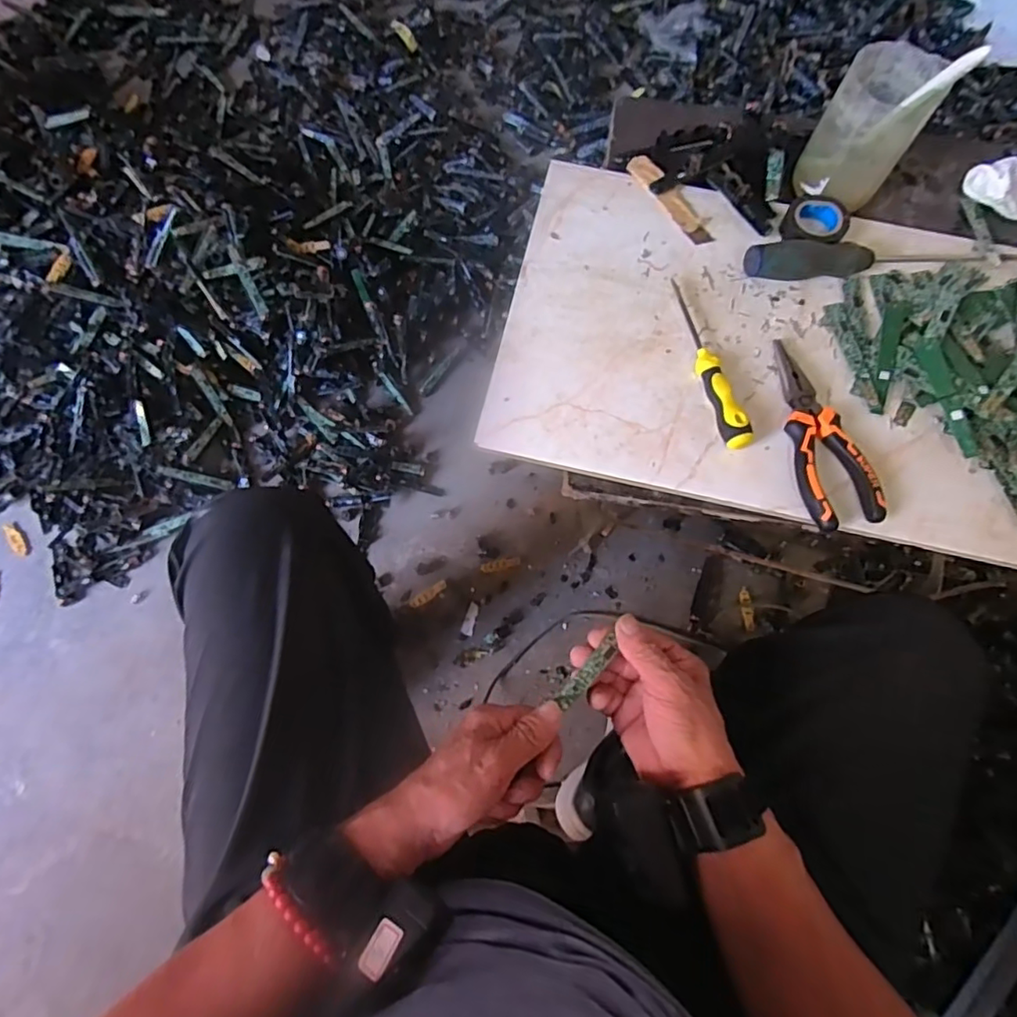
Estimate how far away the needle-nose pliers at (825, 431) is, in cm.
45.3
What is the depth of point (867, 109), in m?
0.454
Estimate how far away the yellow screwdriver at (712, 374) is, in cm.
46.7
